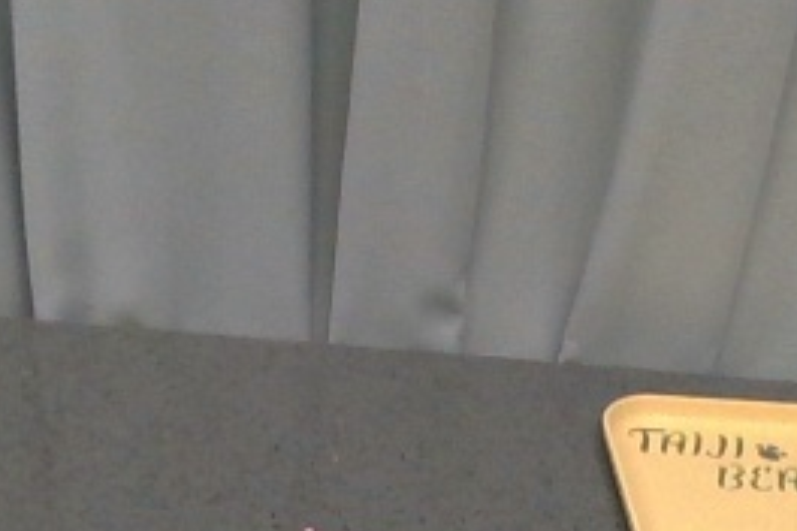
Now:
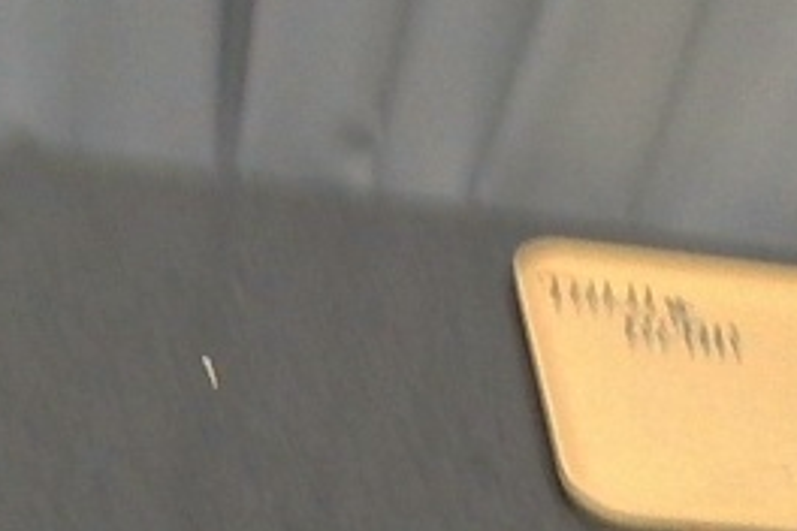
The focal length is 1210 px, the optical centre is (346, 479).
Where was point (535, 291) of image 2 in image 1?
[626, 446]
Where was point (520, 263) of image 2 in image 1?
[610, 420]
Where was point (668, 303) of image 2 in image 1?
[761, 451]
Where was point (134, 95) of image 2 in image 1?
[231, 279]
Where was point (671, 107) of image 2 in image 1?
[750, 261]
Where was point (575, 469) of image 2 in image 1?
out of view
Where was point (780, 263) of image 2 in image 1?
out of view
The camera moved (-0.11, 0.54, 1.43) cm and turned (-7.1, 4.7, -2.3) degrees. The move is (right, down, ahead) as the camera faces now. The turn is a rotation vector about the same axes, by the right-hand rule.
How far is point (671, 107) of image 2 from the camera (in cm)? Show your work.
In image 1: (750, 261)
Lens distortion: small
With the camera's turn undone = (750, 261) rotated by (7.1, -4.7, 2.3) degrees = (664, 124)
Shift in y = 124 - 107 = 17 px
Pixels from centre = 124 - 479 = -355 px
Depth = (focal length * move down - pixels from centre * move ahead) / shift = (1210 * 0.54 - (-355) * 1.43) / 17 = (653.4 - (-507.65)) / 17 = 1161.05 / 17 = 68.3 cm
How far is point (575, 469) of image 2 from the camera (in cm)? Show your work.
In image 1: out of view, so can't triangulate
Depth by eye ≈ 54.1 cm
